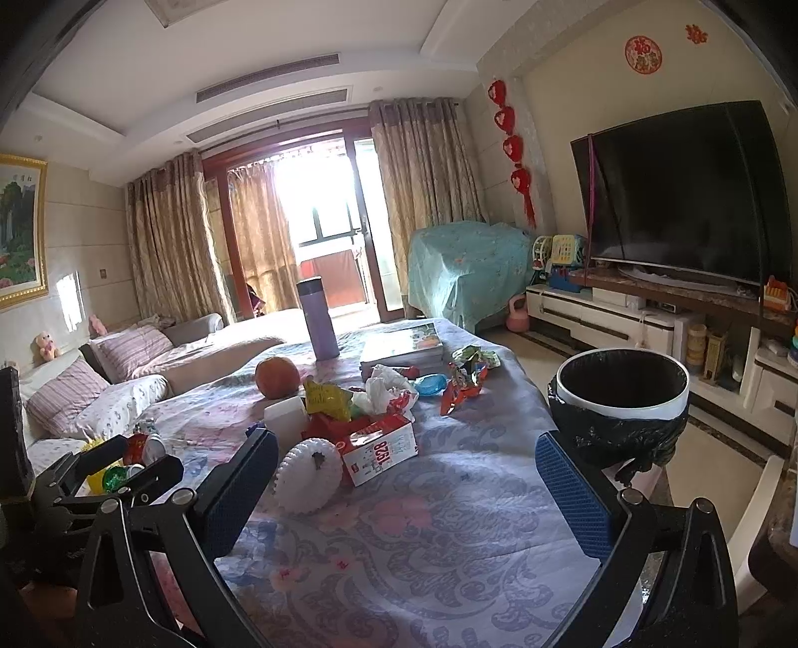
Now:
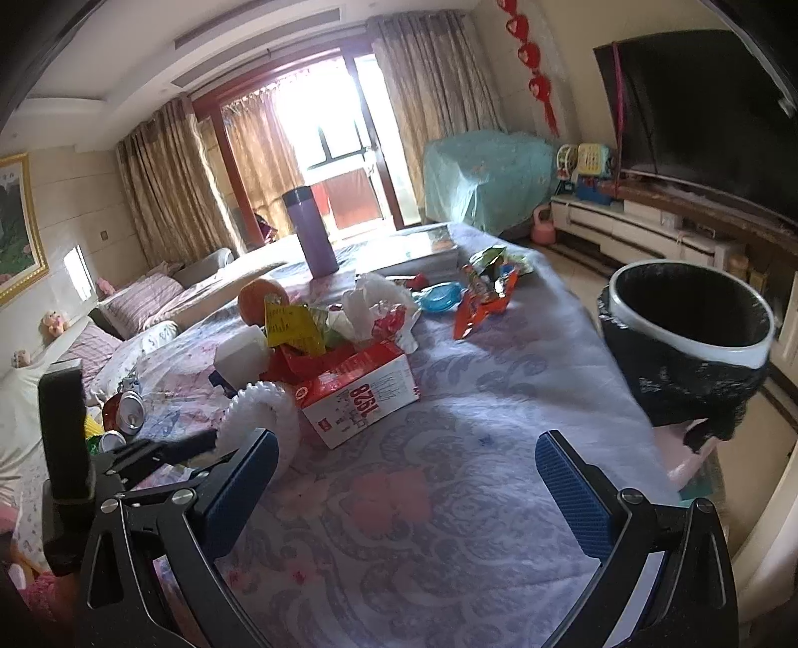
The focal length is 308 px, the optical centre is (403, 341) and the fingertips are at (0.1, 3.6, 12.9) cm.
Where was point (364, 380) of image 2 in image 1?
[383, 438]
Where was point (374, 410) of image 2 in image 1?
[387, 461]
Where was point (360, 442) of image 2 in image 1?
[378, 481]
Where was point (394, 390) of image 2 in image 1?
[402, 447]
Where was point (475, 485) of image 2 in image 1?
[459, 502]
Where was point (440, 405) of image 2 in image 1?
[432, 458]
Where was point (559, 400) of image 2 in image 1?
[514, 452]
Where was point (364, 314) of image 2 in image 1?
[381, 395]
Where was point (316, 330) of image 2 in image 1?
[345, 404]
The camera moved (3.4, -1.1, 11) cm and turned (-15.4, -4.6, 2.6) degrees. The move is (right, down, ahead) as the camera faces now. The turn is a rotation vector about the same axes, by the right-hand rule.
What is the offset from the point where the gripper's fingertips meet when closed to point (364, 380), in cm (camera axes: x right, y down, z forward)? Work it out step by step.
Same point in image 1: (383, 438)
Lens distortion: small
Corrected for the turn = (383, 438) rotated by (15.4, 4.6, -2.6) degrees = (411, 352)
Shift in x = 411 − 364 = 47 px
Pixels from centre = 411 − 403 = 8 px
Depth = (focal length × move right − pixels from centre × move ahead) / shift = (308 × 3.4 − 8 × 11) / 47 = (1047.2 − 88) / 47 = 959.2 / 47 = 20.4 cm
Right of the camera = (x − centre x) × depth / focal length = (364 − 403) × 20.4 / 308 = -2.6 cm
Down from the camera = (y − centre y) × depth / focal length = (380 − 341) × 20.4 / 308 = 2.6 cm
From the fingertips = (right, down, depth) − fingertips = (-2.6, 2.6, 20.4) − (0.1, 3.6, 12.9) = (-2.7, -1.0, 7.5) cm
Between the fingers? no
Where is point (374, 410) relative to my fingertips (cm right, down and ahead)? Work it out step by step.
Same point in image 1: (387, 461)
Lens distortion: small
Corrected for the turn = (387, 461) rotated by (15.4, 4.6, -2.6) degrees = (415, 373)
Shift in x = 415 − 374 = 41 px
Pixels from centre = 415 − 403 = 12 px
Depth = (focal length × move right − pixels from centre × move ahead) / shift = (308 × 3.4 − 12 × 11) / 41 = (1047.2 − 132) / 41 = 915.2 / 41 = 22.3 cm
Right of the camera ≈ -2.2 cm
Down from the camera ≈ 5.2 cm
From the fingertips = (right, down, depth) − fingertips = (-2.2, 5.2, 22.3) − (0.1, 3.6, 12.9) = (-2.3, 1.6, 9.4) cm
Between the fingers? no
